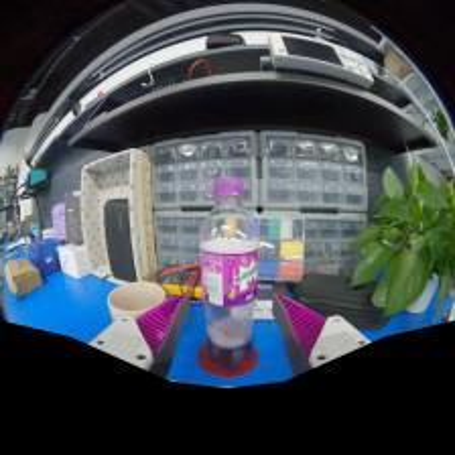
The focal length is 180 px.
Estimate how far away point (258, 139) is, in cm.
36.7
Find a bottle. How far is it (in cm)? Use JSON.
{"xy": [228, 238], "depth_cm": 15.3}
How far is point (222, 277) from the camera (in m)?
0.15
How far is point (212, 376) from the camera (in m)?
0.17
